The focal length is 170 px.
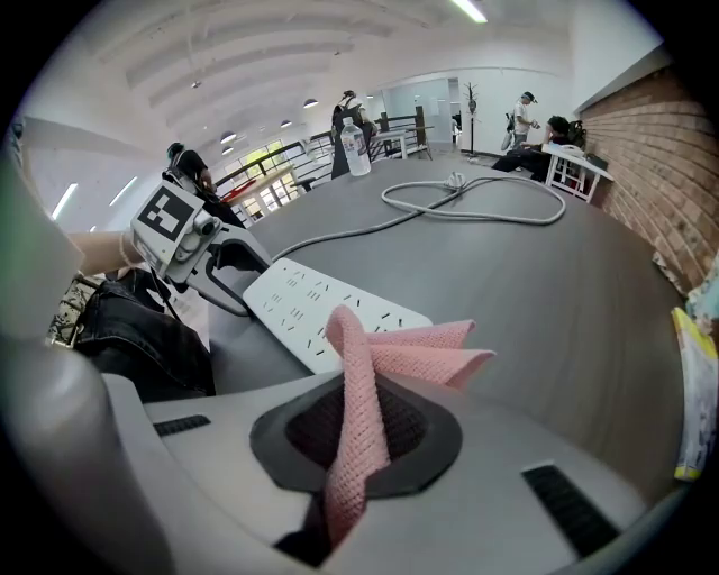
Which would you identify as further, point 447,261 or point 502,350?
point 447,261

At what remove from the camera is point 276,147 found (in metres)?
3.61

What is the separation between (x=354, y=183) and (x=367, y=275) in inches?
16.70

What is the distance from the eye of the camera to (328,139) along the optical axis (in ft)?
8.71

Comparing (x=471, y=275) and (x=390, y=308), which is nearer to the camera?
(x=390, y=308)

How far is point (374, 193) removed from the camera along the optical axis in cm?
39.7

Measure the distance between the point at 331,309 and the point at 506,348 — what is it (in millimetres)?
164

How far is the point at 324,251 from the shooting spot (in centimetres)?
27.7

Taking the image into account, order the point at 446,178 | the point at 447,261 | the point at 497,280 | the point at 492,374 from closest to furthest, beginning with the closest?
the point at 492,374, the point at 497,280, the point at 447,261, the point at 446,178

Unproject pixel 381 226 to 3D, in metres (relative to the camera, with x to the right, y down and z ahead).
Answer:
(0.034, -0.099, 0.276)

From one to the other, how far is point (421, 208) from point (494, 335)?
0.24 m

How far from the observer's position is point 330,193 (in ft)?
1.58

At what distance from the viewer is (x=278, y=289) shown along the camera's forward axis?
0.635 feet

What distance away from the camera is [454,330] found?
0.12 m

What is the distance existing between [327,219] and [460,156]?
16.680ft

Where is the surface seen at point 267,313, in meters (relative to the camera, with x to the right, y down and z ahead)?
(-0.104, 0.032, 0.172)

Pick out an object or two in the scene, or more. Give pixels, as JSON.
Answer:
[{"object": "pink cloth", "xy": [382, 361]}]

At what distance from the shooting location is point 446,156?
3.49 meters
